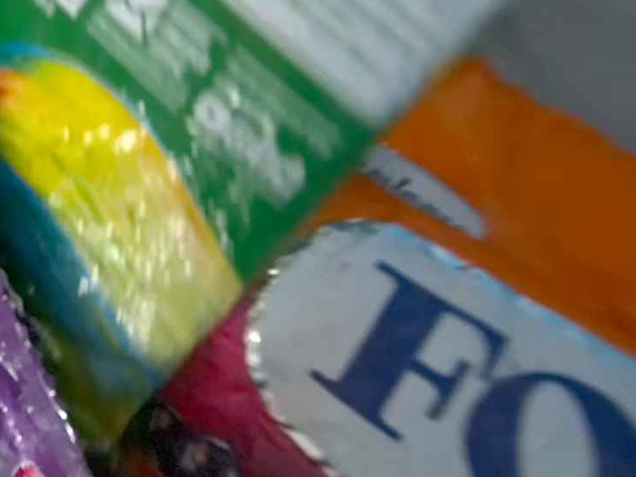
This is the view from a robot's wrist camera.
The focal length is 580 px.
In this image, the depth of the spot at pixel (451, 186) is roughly 0.095 m.
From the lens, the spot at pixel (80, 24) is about 0.078 m away.
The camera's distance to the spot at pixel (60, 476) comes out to 0.085 m.
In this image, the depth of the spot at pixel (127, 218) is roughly 0.085 m.
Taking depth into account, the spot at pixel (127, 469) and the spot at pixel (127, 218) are 0.042 m apart.
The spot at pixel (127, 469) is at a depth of 0.096 m.
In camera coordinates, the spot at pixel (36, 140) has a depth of 0.083 m.
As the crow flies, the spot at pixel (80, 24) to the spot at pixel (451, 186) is 0.058 m.
